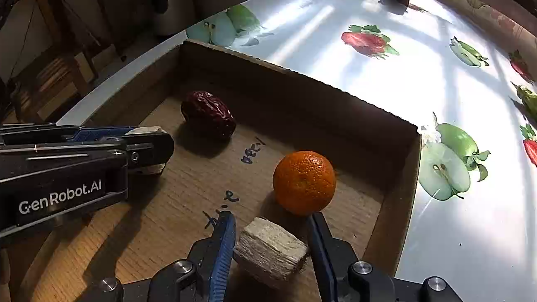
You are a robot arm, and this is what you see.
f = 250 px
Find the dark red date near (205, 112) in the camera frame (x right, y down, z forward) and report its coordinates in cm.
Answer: [-4.3, -2.7, 16.5]
